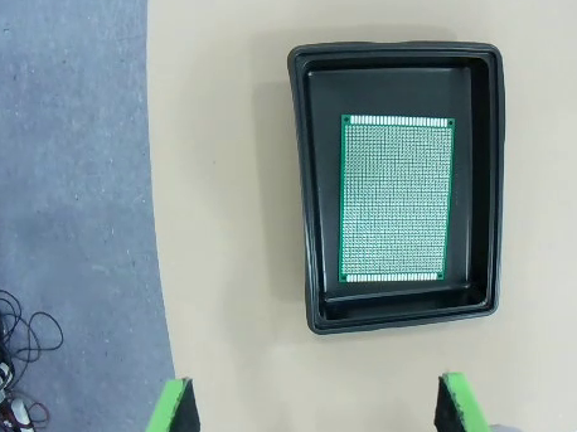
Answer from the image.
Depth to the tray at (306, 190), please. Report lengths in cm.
28.0
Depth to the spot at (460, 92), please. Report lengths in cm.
29.4
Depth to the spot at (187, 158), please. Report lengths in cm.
30.7
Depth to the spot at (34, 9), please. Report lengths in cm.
106.9
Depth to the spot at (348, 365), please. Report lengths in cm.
34.5
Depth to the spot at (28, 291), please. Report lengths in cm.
125.8
